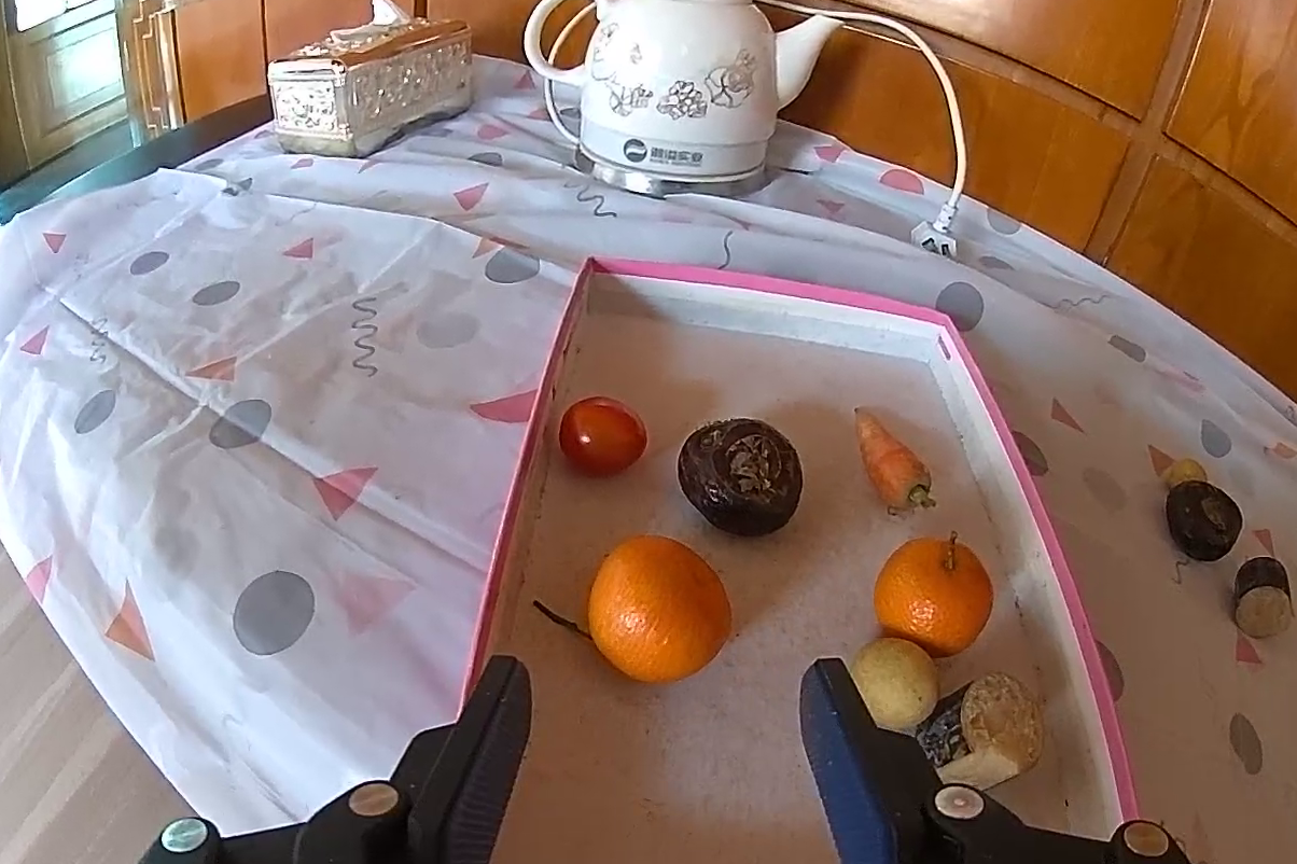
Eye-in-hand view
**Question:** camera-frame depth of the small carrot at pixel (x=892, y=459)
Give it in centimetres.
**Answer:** 24.7 centimetres

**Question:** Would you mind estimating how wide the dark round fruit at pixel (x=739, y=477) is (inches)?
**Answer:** 1.7 inches

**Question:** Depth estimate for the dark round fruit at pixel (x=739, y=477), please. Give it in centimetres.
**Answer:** 22.1 centimetres

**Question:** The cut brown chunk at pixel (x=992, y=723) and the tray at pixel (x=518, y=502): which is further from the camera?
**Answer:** The tray

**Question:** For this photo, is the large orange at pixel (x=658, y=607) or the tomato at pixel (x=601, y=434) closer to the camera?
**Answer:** The large orange

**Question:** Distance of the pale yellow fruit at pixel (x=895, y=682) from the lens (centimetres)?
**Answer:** 17.7 centimetres

